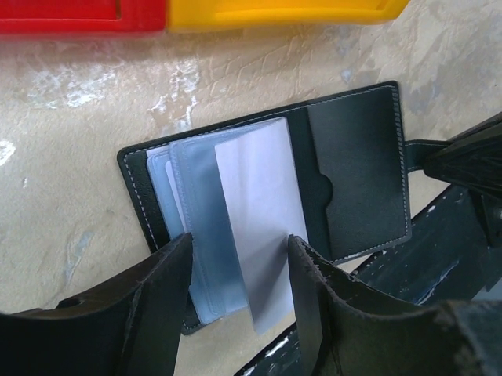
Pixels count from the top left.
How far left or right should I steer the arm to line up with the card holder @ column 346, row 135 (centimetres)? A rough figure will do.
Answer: Right 6 centimetres.
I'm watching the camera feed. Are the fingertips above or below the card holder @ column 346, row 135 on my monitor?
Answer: Below.
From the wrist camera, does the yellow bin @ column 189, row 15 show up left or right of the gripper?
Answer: Left.
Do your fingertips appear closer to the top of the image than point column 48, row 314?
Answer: Yes.
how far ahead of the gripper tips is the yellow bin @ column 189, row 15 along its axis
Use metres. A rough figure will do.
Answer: 0.04 metres.
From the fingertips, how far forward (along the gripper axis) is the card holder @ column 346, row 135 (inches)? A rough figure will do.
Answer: 2 inches.
